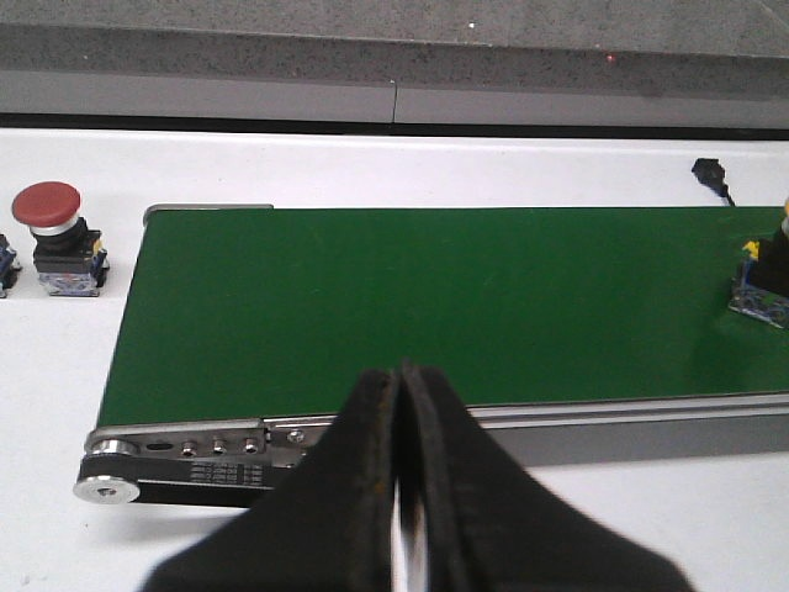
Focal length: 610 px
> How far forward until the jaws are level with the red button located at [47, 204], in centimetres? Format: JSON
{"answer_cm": 26.8}
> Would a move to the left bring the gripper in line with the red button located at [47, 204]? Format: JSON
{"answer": true}
